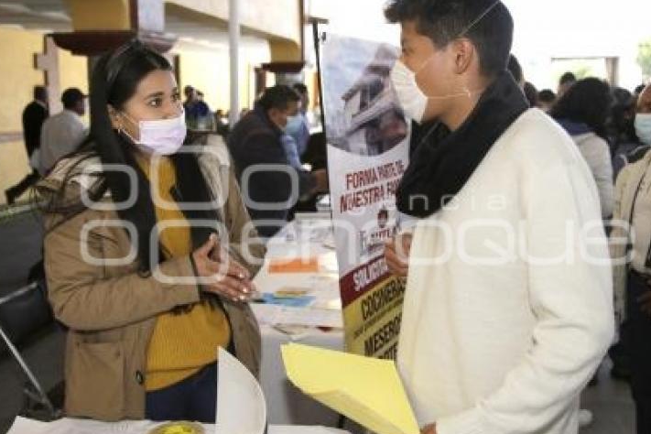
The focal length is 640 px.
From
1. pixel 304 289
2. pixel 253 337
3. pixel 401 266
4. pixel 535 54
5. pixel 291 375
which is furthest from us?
pixel 535 54

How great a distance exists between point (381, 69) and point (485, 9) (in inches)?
26.3

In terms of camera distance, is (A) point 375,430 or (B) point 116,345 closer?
(A) point 375,430

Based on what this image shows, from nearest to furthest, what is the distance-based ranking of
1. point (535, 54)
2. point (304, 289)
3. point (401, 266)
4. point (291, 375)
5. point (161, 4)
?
point (291, 375)
point (401, 266)
point (304, 289)
point (161, 4)
point (535, 54)

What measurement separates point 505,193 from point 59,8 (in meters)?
8.03

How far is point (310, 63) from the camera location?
10.8m

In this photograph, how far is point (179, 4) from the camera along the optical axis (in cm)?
568

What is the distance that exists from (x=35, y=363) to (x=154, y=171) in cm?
265

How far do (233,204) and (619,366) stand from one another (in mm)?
2647

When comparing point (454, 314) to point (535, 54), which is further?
point (535, 54)

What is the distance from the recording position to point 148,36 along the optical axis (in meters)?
4.60

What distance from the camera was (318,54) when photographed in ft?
4.83

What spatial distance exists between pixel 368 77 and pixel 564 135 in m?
0.75

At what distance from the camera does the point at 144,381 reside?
58.4 inches

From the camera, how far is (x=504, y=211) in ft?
3.28

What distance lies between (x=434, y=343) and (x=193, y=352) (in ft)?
2.27

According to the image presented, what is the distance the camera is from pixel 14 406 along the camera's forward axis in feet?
10.7

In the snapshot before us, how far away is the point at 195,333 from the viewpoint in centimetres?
157

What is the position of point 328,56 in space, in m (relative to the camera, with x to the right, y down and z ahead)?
(0.01, -0.38, 1.52)

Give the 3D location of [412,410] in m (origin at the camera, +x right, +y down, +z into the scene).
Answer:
(0.15, 0.34, 1.12)

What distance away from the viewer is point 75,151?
153 cm

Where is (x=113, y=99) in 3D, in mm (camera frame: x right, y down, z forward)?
(-522, -289, 1580)

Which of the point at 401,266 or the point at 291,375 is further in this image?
the point at 401,266
